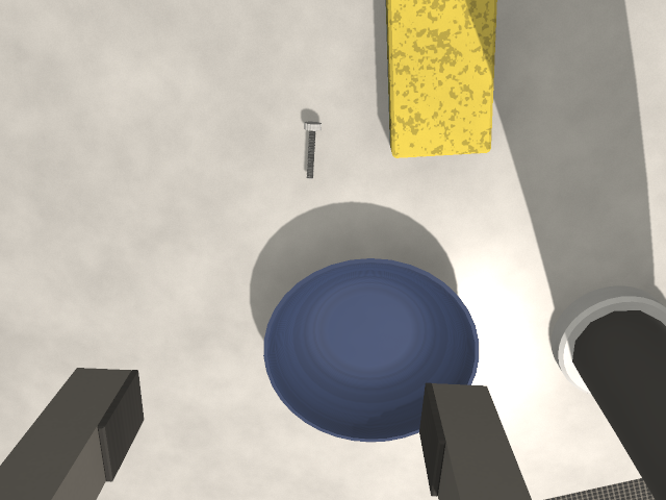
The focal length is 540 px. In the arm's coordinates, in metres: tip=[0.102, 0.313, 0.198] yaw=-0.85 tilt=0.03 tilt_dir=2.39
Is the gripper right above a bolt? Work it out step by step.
Bolt: pixel (311, 145)
Where the gripper would land: (336, 140)
Offset right in the picture ~ -0.017 m
Offset up in the picture ~ -0.003 m
Picture right, in the arm's axes = (cos(yaw), sin(yaw)) = (cos(-0.85), sin(-0.85)) = (0.660, -0.751)
Picture up, in the arm's axes = (-sin(yaw), cos(yaw)) = (0.751, 0.660)
Move = offset right * picture right + offset up * picture up = -0.017 * (0.660, -0.751) + (-0.003) * (0.751, 0.660) = (-0.013, 0.011) m
Target = tip + move = (0.102, 0.313) + (-0.013, 0.011) = (0.089, 0.324) m
Length of the move = sqrt((-0.013)**2 + 0.011**2) = 0.017 m
Lined up (within 0.02 m)? 0.017 < 0.02, so yes
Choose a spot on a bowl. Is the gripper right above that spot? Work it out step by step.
Bowl: pixel (367, 347)
Where the gripper would land: (336, 140)
Offset right in the picture ~ 0.032 m
Offset up in the picture ~ -0.165 m
Picture right, in the arm's axes = (cos(yaw), sin(yaw)) = (cos(-0.85), sin(-0.85)) = (0.660, -0.751)
Picture up, in the arm's axes = (-sin(yaw), cos(yaw)) = (0.751, 0.660)
Move = offset right * picture right + offset up * picture up = 0.032 * (0.660, -0.751) + (-0.165) * (0.751, 0.660) = (-0.103, -0.133) m
Target = tip + move = (0.102, 0.313) + (-0.103, -0.133) = (-0.001, 0.180) m
Length of the move = sqrt((-0.103)**2 + (-0.133)**2) = 0.168 m
Lined up (within 0.02 m)? 0.168 >= 0.02, so no
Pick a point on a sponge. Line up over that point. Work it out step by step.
Sponge: pixel (440, 76)
Where the gripper would land: (336, 140)
Offset right in the picture ~ 0.063 m
Offset up in the picture ~ 0.048 m
Picture right, in the arm's axes = (cos(yaw), sin(yaw)) = (cos(-0.85), sin(-0.85)) = (0.660, -0.751)
Picture up, in the arm's axes = (-sin(yaw), cos(yaw)) = (0.751, 0.660)
Move = offset right * picture right + offset up * picture up = 0.063 * (0.660, -0.751) + 0.048 * (0.751, 0.660) = (0.078, -0.016) m
Target = tip + move = (0.102, 0.313) + (0.078, -0.016) = (0.180, 0.297) m
Length of the move = sqrt(0.078**2 + (-0.016)**2) = 0.080 m
Already lined up (within 0.02 m)? 0.080 >= 0.02, so no
